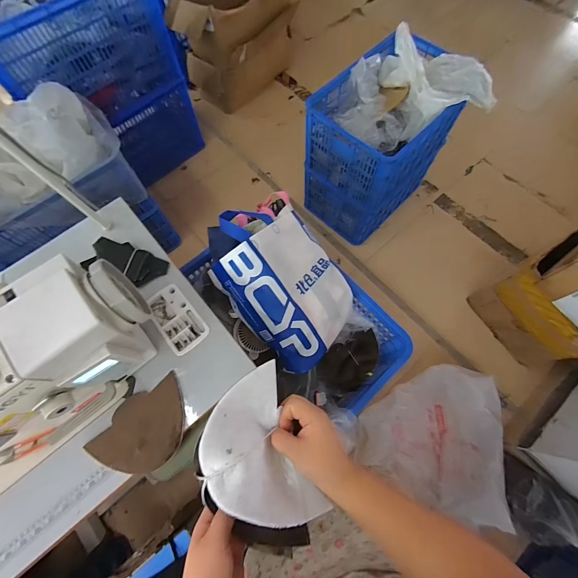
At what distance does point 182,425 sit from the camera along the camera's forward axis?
1.732 ft

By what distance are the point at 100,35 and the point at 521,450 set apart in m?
2.223

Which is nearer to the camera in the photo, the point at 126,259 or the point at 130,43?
the point at 126,259

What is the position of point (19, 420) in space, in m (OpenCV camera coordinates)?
(-0.402, 0.197, 0.429)

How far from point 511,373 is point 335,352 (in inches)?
40.46

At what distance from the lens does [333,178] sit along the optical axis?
1224 millimetres

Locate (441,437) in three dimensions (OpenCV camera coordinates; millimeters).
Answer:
(603, 587, 1137)

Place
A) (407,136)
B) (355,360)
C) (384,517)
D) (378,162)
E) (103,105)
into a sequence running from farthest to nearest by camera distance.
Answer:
(103,105), (407,136), (378,162), (355,360), (384,517)

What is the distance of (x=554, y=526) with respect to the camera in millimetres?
957

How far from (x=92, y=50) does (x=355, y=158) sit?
1.086 meters

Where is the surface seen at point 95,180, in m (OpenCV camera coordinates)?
(-0.667, -0.374, 0.990)

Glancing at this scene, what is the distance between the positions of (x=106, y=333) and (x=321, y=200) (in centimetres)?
118.8

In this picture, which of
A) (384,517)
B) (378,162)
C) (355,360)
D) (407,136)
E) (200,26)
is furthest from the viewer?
(200,26)

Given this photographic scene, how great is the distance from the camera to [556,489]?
1022mm

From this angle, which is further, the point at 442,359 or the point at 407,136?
the point at 442,359

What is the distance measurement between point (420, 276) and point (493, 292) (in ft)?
1.389

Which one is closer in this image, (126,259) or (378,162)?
(126,259)

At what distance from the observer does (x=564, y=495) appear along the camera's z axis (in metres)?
1.016

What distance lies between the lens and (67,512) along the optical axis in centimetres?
48.7

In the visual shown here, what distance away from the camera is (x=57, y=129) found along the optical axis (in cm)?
90.8

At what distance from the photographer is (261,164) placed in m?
2.133

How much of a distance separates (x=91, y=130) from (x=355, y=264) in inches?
47.96

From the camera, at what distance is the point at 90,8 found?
3.354ft
